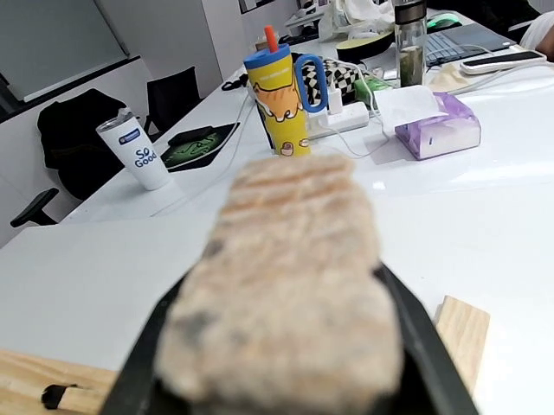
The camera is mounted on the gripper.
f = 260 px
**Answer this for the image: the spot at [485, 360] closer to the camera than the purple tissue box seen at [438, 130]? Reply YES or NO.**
YES

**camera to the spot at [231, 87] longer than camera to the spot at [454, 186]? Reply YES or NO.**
YES

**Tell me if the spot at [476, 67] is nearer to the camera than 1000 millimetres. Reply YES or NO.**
YES

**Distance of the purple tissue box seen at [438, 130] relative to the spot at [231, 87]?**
1117 millimetres

